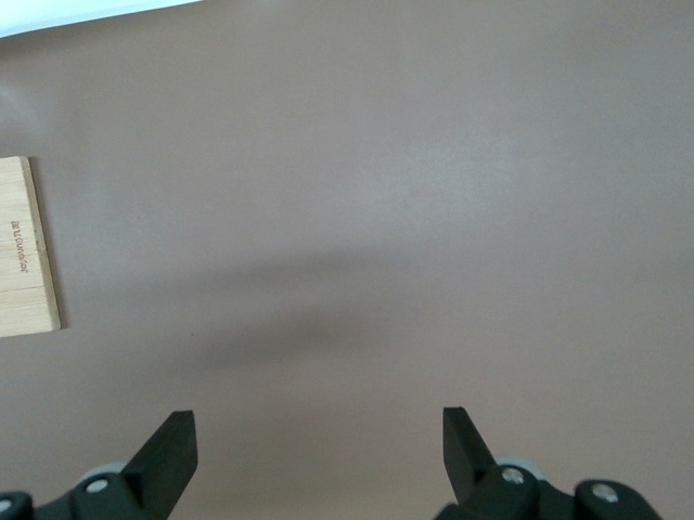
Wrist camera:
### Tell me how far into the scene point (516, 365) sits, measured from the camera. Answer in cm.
Its depth is about 55.6 cm.

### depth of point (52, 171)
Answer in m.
I'd say 0.559 m.

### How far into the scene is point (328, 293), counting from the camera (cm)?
It's 55.8 cm away.

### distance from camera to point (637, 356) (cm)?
54.6 cm or so.

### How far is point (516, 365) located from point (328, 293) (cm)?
The distance is about 26.9 cm.

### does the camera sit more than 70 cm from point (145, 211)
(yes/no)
no

